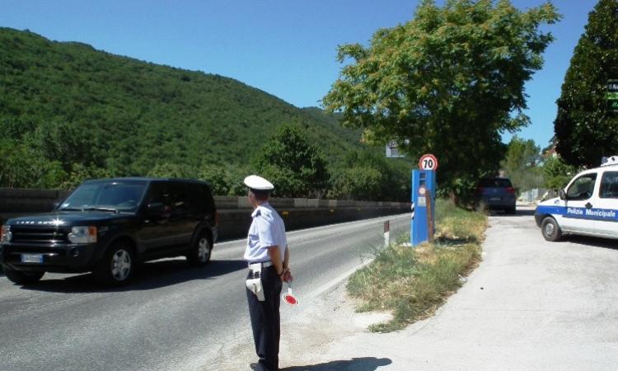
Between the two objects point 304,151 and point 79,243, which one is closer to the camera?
point 79,243

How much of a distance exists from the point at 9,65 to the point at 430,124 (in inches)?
2157

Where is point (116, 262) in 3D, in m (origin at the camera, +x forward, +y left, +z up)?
(9.34, 3.09, -1.24)

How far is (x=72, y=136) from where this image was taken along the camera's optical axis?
141 ft

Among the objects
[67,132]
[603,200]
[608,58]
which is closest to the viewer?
[603,200]

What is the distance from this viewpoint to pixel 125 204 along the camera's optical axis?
1012cm

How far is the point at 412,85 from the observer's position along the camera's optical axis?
14492 millimetres

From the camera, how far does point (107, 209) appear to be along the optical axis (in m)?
9.91

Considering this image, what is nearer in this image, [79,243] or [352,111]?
[79,243]

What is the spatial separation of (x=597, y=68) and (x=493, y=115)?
4.32 meters

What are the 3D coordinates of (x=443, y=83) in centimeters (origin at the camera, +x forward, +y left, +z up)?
(1462, -339, 256)

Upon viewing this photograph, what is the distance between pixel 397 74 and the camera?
1448 centimetres

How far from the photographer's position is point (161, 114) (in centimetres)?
6762

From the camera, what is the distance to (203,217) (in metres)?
12.2

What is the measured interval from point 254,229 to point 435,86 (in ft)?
34.8

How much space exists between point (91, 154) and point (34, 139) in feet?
15.7

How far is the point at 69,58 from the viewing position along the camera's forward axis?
73.1 m

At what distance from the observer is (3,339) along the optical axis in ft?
20.4

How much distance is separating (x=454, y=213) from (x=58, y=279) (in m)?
13.8

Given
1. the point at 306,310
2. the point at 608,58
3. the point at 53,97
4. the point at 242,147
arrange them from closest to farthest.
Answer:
the point at 306,310, the point at 608,58, the point at 53,97, the point at 242,147

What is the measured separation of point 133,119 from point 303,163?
1831 centimetres

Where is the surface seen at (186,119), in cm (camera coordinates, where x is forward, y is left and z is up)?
(6962, 1467, 785)

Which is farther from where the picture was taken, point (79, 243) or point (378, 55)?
point (378, 55)
